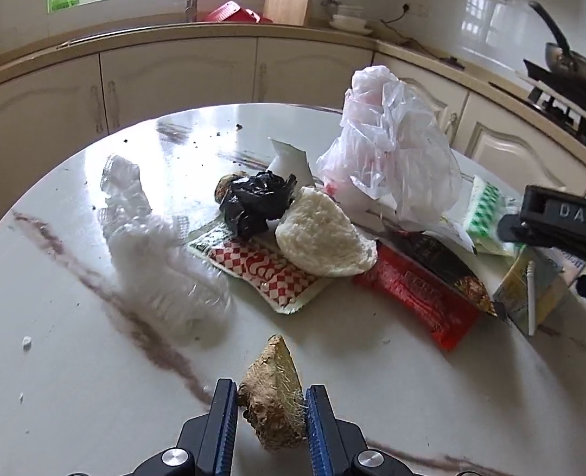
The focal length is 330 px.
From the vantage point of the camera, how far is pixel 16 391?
0.11 meters

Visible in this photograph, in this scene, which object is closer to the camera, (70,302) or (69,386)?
(69,386)

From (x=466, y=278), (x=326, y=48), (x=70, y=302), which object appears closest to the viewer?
(x=70, y=302)

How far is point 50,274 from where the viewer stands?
170mm

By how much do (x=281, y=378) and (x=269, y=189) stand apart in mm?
120

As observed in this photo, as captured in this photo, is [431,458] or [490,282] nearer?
[431,458]

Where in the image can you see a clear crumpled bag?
(159,260)

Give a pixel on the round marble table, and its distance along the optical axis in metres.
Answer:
[78,391], 0.120 metres

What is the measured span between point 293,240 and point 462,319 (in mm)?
106

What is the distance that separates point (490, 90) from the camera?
0.74 m

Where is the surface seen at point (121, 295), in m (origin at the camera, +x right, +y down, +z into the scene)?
(-0.091, 0.028, 0.166)

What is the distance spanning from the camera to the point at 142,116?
0.80 metres

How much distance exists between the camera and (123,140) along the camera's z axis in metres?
0.32

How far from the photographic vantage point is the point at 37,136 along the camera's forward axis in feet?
2.14

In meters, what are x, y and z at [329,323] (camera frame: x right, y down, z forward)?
(0.019, 0.043, 0.171)

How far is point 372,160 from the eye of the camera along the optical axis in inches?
8.15

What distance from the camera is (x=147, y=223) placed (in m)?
0.16

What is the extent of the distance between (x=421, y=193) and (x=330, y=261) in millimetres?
74

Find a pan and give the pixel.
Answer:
(566, 70)

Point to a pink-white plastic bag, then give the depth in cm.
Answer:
[393,145], 19.4 cm

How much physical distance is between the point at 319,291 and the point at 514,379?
127 mm
